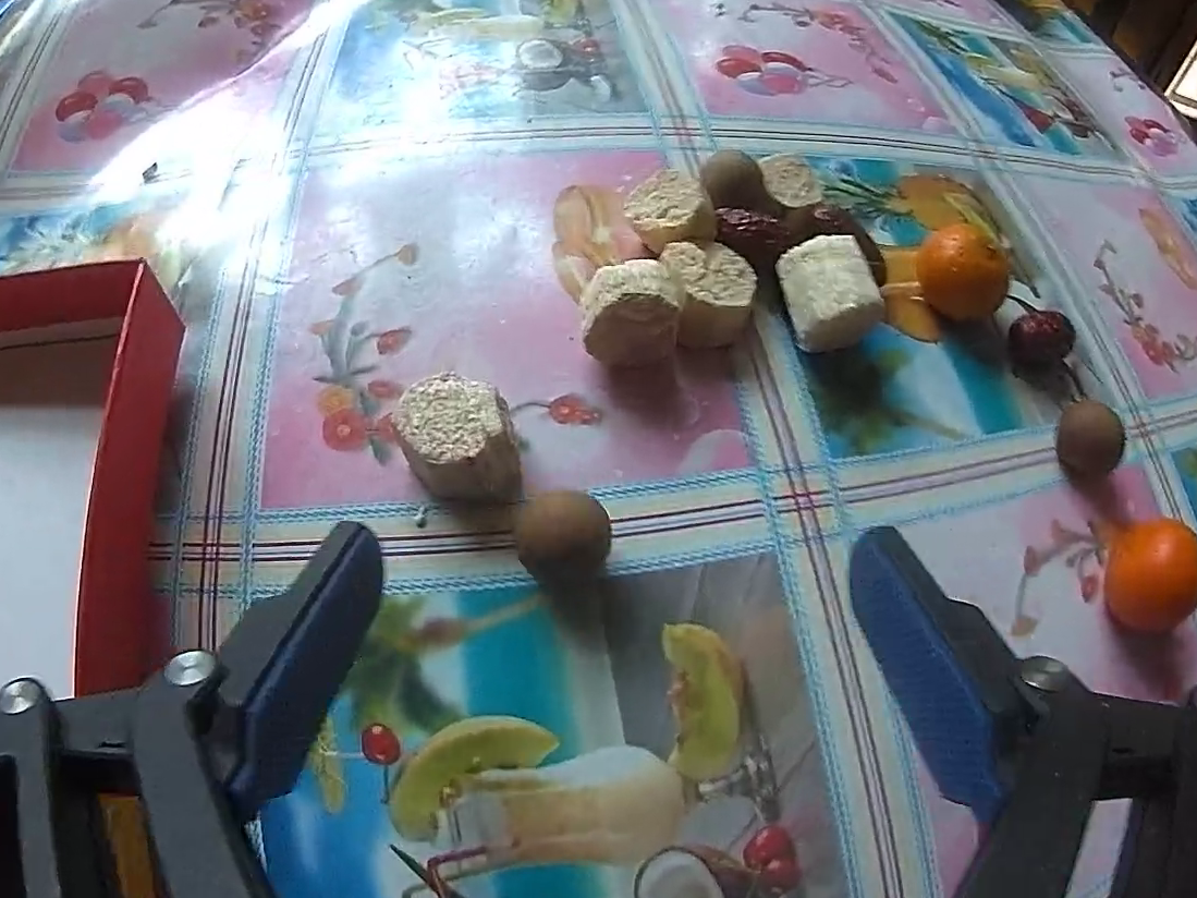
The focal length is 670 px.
estimated width of the small brown round fruit near column 559, row 531 - 2.0 cm
estimated width of the pale cut chunk near column 456, row 427 - 2.5 cm
estimated 3D distance, the pale crumbly chunk near column 831, row 295 to the small brown round fruit near column 559, row 531 - 9.7 cm
the pale cut chunk near column 456, row 427 camera depth - 14.7 cm
